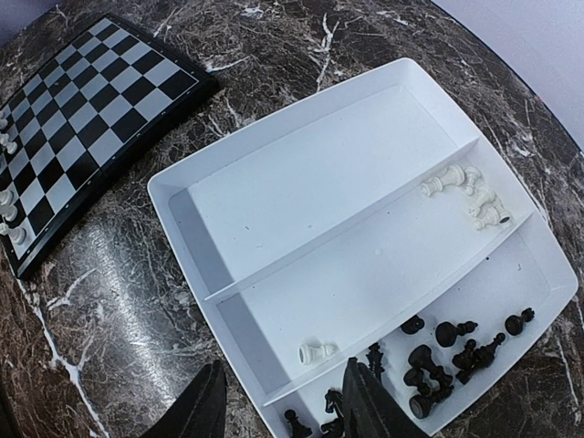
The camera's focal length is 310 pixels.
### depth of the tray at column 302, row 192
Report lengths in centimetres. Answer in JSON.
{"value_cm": 25.2}

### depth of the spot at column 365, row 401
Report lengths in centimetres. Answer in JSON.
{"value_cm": 7.3}

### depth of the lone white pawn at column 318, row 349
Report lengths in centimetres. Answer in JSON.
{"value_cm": 21.0}

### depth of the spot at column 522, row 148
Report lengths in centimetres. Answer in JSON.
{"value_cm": 26.1}

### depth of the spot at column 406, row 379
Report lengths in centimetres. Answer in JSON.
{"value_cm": 19.5}

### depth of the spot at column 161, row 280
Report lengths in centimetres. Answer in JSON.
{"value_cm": 23.6}

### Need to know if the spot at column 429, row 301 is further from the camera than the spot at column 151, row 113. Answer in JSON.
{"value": false}

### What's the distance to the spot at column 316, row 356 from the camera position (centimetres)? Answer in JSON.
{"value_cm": 20.9}

